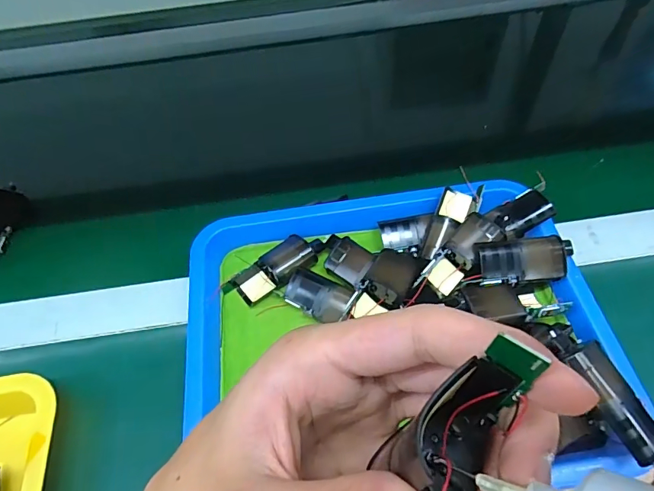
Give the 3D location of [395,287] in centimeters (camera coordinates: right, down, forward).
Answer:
(5.6, 3.4, 35.9)

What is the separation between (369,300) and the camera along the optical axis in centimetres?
36.3

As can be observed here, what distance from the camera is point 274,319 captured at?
38.8 centimetres

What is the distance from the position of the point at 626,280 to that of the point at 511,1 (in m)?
0.545

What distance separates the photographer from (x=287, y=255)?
1.311ft

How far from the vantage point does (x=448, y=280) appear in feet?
1.249

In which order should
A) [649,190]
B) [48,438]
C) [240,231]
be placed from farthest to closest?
[649,190]
[240,231]
[48,438]

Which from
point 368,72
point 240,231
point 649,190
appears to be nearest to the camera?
point 240,231

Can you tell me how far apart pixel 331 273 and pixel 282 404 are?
26.5 cm

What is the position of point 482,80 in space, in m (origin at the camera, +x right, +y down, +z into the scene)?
(0.342, -0.362, 0.964)

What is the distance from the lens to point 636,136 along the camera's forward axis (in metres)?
0.608

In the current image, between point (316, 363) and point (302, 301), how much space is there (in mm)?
249

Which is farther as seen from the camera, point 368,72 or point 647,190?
point 368,72

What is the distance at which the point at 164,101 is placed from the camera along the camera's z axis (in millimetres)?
913

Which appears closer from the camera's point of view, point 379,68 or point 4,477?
point 4,477

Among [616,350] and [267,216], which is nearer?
[616,350]

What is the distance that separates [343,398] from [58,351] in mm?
357

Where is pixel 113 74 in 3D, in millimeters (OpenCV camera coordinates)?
(-437, -351, 900)

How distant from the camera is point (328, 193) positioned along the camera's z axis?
962mm

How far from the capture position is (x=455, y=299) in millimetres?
347

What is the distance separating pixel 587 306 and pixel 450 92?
72.5 cm

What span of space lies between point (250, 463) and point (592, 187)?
671 mm

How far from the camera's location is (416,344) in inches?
4.88
